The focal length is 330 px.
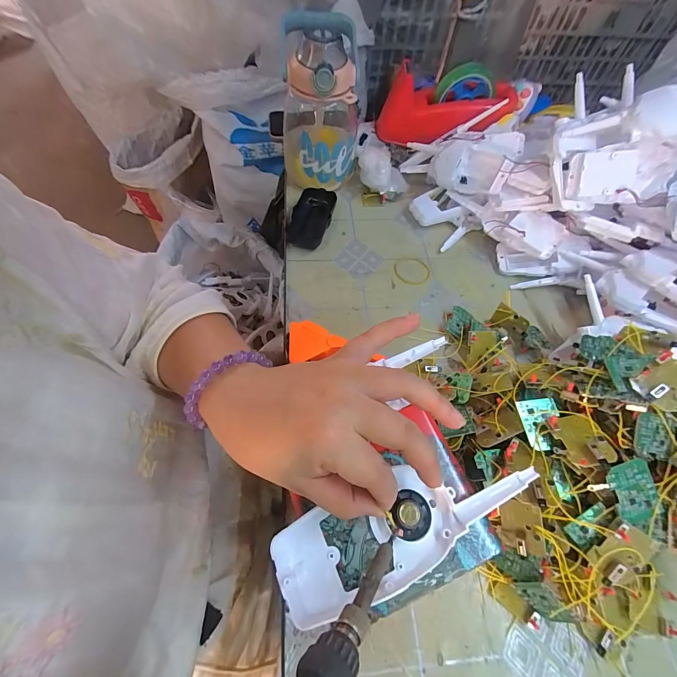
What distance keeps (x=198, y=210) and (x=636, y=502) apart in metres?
0.982

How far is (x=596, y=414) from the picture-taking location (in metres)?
0.281

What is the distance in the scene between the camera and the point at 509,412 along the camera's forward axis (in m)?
0.307

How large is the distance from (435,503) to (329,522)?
7.0cm

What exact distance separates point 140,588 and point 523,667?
0.288m

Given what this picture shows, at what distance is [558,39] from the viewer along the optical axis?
944 millimetres

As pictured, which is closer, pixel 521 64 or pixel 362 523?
pixel 362 523

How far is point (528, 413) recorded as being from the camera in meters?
0.290

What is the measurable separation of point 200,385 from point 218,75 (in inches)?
26.64

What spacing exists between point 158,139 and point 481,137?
932 millimetres

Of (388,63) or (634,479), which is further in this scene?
(388,63)

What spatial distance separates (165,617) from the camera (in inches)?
10.35

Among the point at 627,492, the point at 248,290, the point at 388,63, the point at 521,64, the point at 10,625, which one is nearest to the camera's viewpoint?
the point at 10,625

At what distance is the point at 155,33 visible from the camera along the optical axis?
0.594 metres

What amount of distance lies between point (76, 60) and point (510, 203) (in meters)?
0.819

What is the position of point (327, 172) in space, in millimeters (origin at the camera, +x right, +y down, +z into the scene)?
(-17, -248, 489)

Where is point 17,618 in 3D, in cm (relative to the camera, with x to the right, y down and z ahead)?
(-15.6, 13.6, 15.8)

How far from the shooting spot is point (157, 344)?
0.269 meters

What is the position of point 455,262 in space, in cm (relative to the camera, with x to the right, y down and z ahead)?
(16.2, -10.5, 45.6)

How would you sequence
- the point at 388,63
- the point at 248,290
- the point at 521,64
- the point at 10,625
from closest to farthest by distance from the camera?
the point at 10,625, the point at 248,290, the point at 388,63, the point at 521,64

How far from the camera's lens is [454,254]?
18.17 inches

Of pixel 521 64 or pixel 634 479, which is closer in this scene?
pixel 634 479

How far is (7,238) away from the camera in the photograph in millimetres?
183
